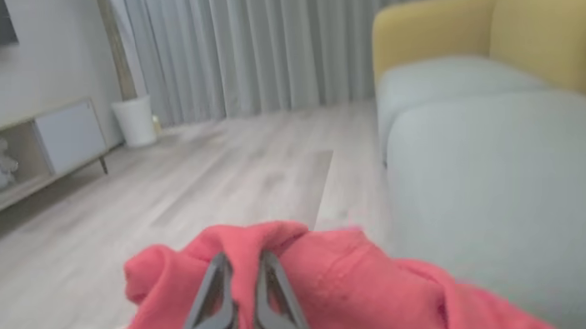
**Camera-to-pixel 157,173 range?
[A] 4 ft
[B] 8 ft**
B

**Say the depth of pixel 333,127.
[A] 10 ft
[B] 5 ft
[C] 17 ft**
A

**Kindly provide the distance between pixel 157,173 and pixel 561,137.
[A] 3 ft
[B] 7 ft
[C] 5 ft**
B

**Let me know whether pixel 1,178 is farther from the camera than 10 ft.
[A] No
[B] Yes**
A

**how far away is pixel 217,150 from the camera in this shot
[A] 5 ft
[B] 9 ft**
B

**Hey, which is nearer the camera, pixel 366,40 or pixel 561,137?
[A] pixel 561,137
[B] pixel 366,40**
A

